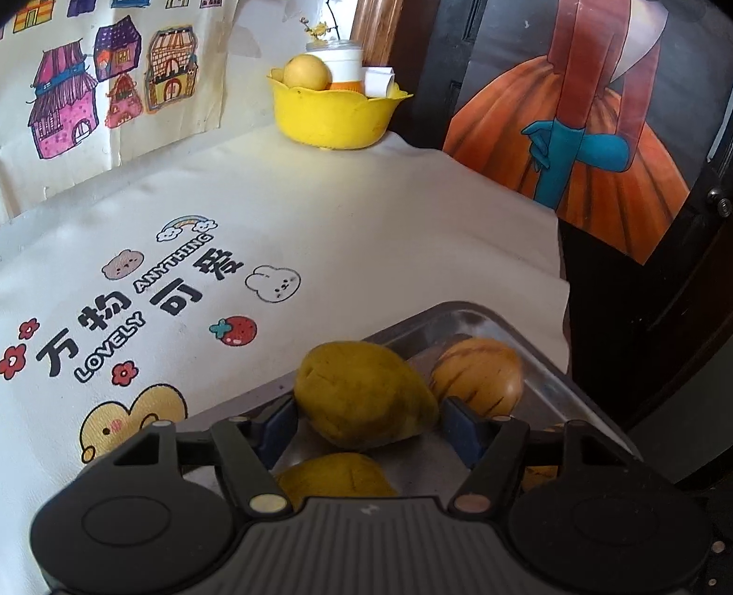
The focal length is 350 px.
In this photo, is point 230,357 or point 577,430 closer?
point 577,430

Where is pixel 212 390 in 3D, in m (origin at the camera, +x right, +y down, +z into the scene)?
(-0.087, 0.051, 0.178)

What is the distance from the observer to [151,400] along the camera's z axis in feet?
0.533

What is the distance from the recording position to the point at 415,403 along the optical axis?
147mm

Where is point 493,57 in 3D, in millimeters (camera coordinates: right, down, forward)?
(263, -510, 572)

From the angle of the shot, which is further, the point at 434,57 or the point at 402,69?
the point at 434,57

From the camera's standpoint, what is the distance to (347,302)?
252 millimetres

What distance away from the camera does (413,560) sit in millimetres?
43

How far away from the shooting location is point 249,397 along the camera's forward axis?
16.4cm

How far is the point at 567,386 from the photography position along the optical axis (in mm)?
203

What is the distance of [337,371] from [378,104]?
1.259 feet

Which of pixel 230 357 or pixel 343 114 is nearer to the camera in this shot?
pixel 230 357

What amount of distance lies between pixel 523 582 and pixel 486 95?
2.629ft

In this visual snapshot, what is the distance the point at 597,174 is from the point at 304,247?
27.36 inches

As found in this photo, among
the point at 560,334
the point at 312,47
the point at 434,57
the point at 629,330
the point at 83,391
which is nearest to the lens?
the point at 83,391

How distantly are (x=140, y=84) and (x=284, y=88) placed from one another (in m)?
0.183

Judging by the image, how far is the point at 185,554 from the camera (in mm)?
41

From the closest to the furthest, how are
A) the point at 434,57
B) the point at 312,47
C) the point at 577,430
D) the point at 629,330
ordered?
the point at 577,430, the point at 312,47, the point at 434,57, the point at 629,330

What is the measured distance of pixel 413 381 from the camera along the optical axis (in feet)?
0.494

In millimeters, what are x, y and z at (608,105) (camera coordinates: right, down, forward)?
(505, -415, 520)

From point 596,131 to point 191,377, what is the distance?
81.6 cm

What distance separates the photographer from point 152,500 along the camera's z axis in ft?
0.171

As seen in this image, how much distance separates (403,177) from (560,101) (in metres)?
0.460
